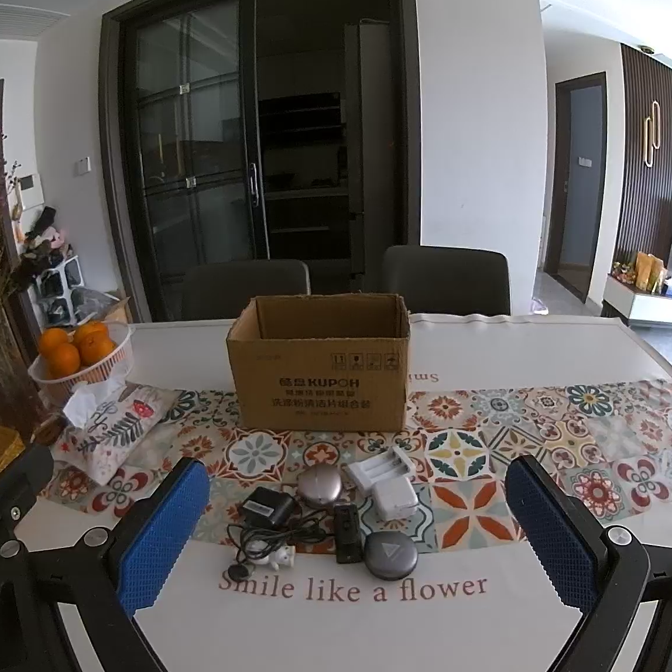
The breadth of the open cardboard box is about 9.2 inches.
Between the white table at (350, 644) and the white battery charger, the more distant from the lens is the white battery charger.
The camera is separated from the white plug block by 14.8 inches.
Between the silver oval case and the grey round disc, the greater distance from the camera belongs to the silver oval case.
